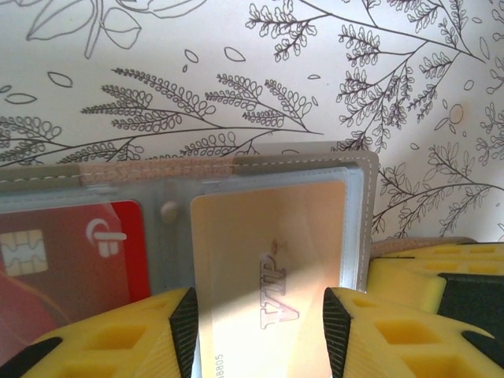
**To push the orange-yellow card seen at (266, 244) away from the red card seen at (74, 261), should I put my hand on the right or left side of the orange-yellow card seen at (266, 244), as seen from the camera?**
left

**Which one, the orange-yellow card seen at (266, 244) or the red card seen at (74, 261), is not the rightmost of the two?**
the red card

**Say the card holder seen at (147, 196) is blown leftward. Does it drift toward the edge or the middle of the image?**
the edge

